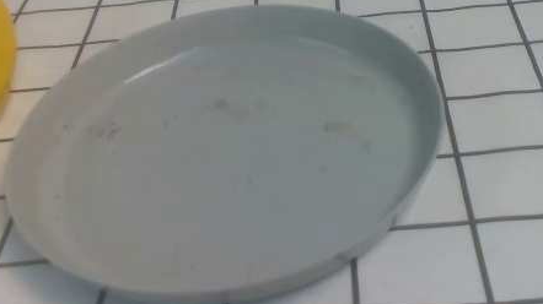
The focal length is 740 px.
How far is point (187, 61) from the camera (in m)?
0.39
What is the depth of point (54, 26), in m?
0.44
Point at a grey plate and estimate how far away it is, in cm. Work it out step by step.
Position in the image: (229, 150)
Endpoints: (6, 193), (442, 120)
Apparent size = √((442 - 6)² + (193 - 120)²) = 442 px
Physical size ≈ 18.3 cm
Distance from the camera = focal length · physical size / apparent size = 740 · 18.3 / 442 = 30.6 cm
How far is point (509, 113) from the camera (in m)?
0.34
